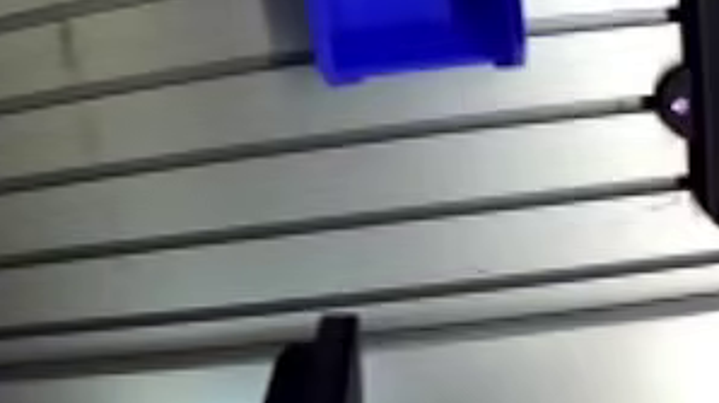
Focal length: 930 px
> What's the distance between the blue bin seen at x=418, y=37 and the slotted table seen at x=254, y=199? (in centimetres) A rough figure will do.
14 centimeters
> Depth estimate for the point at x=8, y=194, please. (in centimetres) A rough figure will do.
56 centimeters
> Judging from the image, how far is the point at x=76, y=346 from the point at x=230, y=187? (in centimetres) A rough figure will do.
16 centimeters
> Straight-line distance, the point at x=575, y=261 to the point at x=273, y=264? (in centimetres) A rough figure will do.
18 centimeters
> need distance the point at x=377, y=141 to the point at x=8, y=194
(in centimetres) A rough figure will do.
24 centimeters
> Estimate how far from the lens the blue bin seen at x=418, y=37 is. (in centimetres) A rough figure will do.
49 centimeters
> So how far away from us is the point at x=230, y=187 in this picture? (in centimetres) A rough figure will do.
55 centimeters
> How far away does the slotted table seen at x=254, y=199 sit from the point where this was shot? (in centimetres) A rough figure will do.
55 centimeters
